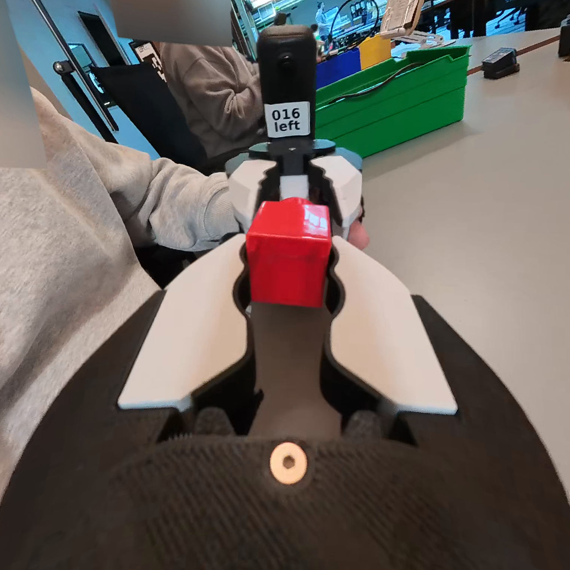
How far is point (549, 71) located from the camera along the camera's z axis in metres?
0.480

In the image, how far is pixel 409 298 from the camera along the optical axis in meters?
0.093

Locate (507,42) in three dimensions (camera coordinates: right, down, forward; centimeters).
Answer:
(58.7, -63.9, 71.2)

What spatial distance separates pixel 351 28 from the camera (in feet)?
14.331

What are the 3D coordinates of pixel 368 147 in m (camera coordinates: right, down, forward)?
(0.139, -0.230, 0.470)

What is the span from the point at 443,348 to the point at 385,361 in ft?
0.054

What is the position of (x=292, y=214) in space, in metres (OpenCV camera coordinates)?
(0.003, -0.031, 0.125)

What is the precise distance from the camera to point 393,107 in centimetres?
43.0

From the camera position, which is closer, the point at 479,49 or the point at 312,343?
the point at 312,343

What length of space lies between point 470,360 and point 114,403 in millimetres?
82

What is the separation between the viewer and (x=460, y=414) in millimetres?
65

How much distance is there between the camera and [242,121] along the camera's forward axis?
0.989m

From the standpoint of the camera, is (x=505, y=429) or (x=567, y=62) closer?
(x=505, y=429)

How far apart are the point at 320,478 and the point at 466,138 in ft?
1.633

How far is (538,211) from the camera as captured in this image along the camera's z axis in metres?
0.254

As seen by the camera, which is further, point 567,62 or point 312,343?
point 567,62

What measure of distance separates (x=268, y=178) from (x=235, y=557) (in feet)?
0.616

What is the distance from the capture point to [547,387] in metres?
0.162

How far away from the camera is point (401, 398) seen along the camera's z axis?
67 mm

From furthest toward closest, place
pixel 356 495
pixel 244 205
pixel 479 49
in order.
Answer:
pixel 479 49 > pixel 244 205 > pixel 356 495

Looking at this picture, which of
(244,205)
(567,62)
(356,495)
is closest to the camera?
(356,495)

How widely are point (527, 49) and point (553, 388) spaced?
0.835 metres

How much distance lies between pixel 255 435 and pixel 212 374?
0.154 metres
